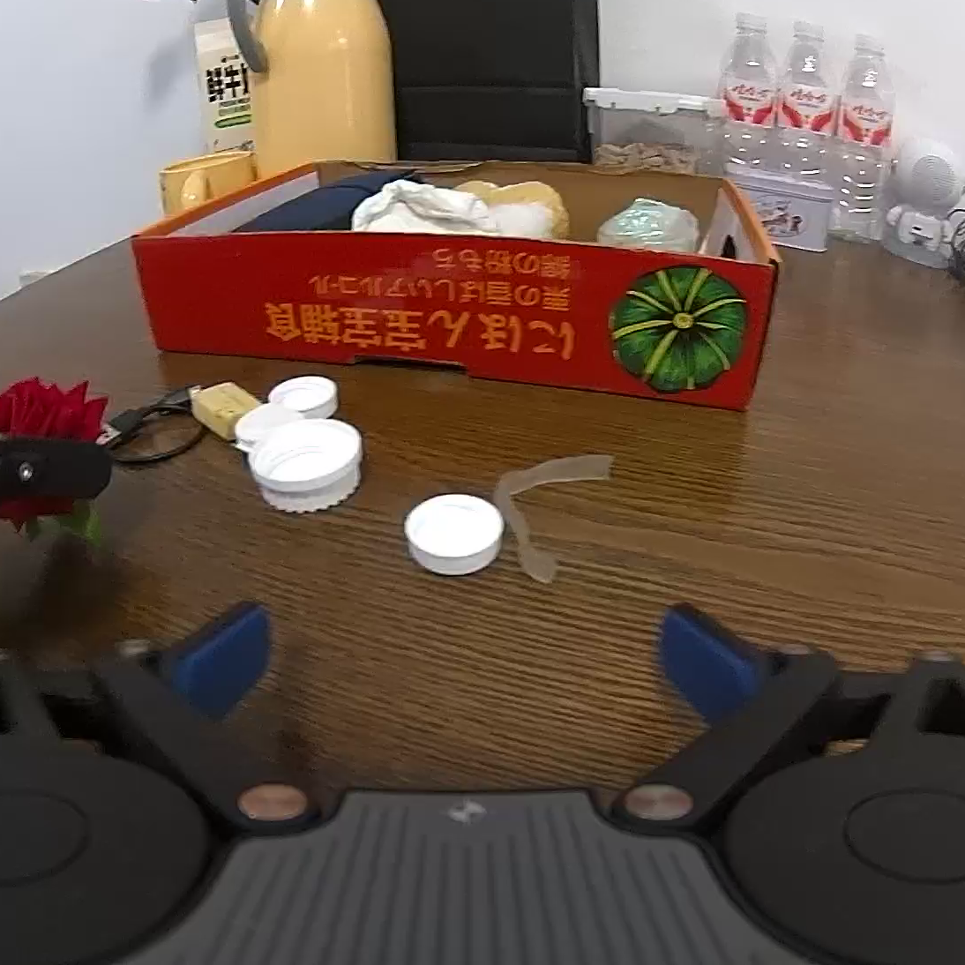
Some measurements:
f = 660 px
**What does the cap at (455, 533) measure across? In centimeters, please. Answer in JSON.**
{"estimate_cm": 3.0}

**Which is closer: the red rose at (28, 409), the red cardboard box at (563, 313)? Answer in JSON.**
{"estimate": "red rose"}

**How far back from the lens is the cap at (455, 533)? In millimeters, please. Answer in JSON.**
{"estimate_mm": 202}

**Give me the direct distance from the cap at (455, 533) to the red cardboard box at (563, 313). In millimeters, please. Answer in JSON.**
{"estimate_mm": 120}

